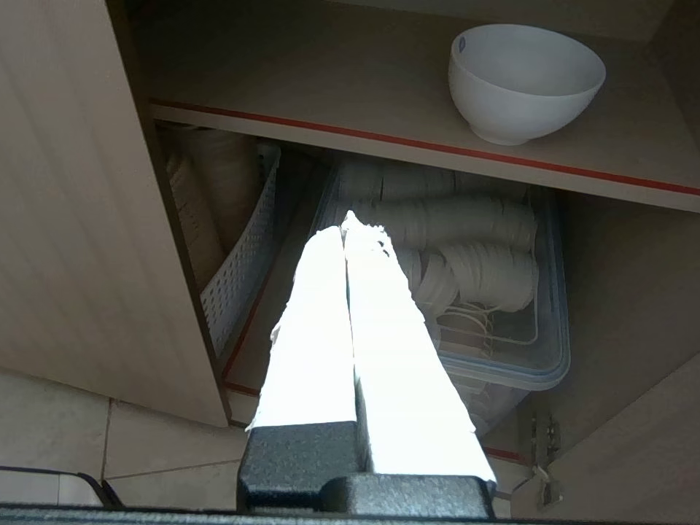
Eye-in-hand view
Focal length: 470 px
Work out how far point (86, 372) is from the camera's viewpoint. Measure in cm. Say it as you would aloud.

sixty-three centimetres

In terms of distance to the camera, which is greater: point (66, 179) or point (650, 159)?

point (650, 159)

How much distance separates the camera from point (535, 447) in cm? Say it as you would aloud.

sixty centimetres

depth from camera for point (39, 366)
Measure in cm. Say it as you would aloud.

sixty-five centimetres

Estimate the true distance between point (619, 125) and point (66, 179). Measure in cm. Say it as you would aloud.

forty-seven centimetres

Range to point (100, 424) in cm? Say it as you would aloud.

seventy-one centimetres

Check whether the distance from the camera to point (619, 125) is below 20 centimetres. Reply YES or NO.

NO

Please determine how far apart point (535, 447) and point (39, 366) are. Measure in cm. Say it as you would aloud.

seventy centimetres

